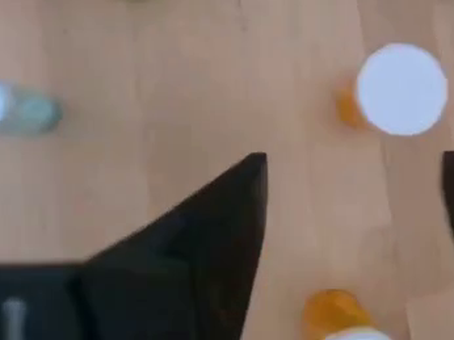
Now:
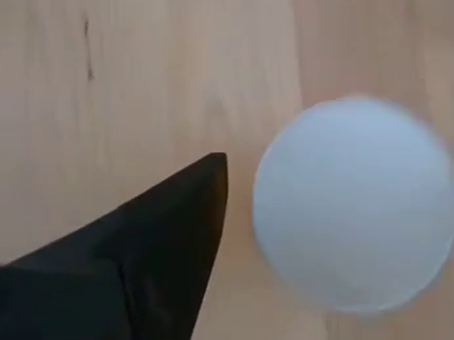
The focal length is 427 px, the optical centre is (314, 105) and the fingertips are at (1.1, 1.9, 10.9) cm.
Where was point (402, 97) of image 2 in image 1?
[421, 42]
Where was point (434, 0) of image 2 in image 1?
out of view
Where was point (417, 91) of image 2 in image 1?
[430, 38]
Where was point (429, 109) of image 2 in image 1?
[438, 50]
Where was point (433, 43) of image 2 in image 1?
[439, 8]
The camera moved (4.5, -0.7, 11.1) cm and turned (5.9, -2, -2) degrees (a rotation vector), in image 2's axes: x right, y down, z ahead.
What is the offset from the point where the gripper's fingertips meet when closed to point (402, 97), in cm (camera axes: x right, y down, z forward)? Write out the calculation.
Match in image 1: (421, 42)
Lens distortion: small
With the camera's turn undone = (421, 42) rotated by (-5.9, 2, 2) degrees = (437, 90)
Parallax in x = 437 - 402 = 35 px
Pixels from centre = 437 - 314 = 123 px
Depth = (focal length * move right - pixels from centre * move ahead) / parallax = (427 * 4.5 - 123 * 11.1) / 35 = (1921.5 - 1365.3) / 35 = 556.2 / 35 = 15.9 cm
Right of the camera = (x - centre x) * depth / focal length = (402 - 314) * 15.9 / 427 = 3.3 cm
Down from the camera = (y - centre y) * depth / focal length = (97 - 105) * 15.9 / 427 = -0.3 cm
From the fingertips = (right, down, depth) - fingertips = (3.3, -0.3, 15.9) - (1.1, 1.9, 10.9) = (2.2, -2.2, 5.0) cm
Between the fingers? no
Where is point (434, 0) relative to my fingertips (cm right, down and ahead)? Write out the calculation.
Match in image 1: out of view, so can't triangulate
Estimated depth: about 17.2 cm
Right of the camera = (x - centre x) * depth / focal length = (434 - 314) * 17.2 / 427 = 4.8 cm
Down from the camera = (y - centre y) * depth / focal length = (0 - 105) * 17.2 / 427 = -4.2 cm
From the fingertips = (right, down, depth) - fingertips = (4.8, -4.2, 17.2) - (1.1, 1.9, 10.9) = (3.7, -6.1, 6.3) cm
Between the fingers? no
